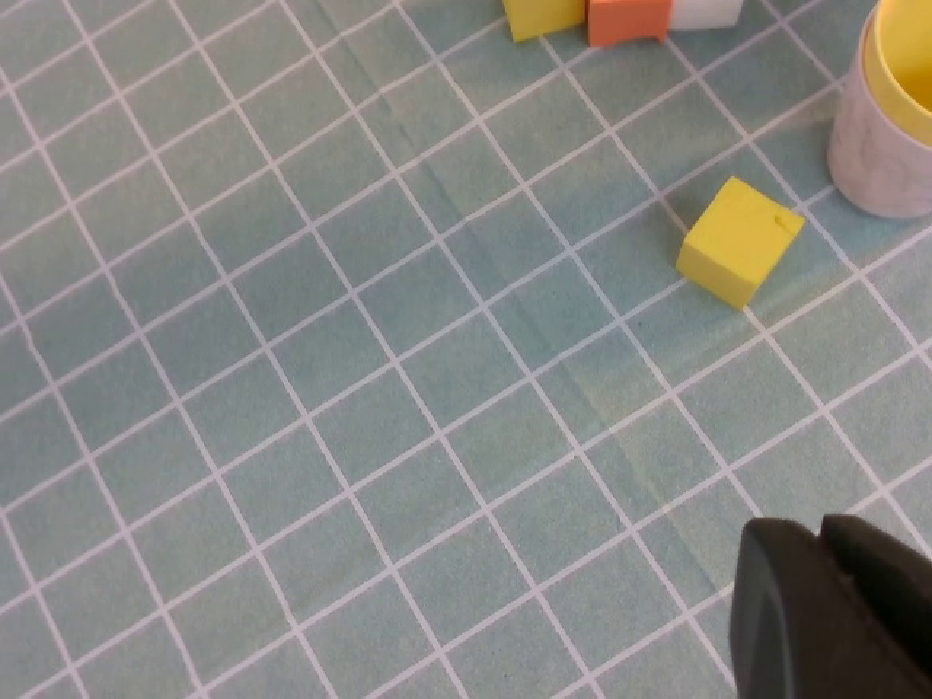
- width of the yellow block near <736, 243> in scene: 3.5cm.
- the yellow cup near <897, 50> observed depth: 34.8cm.
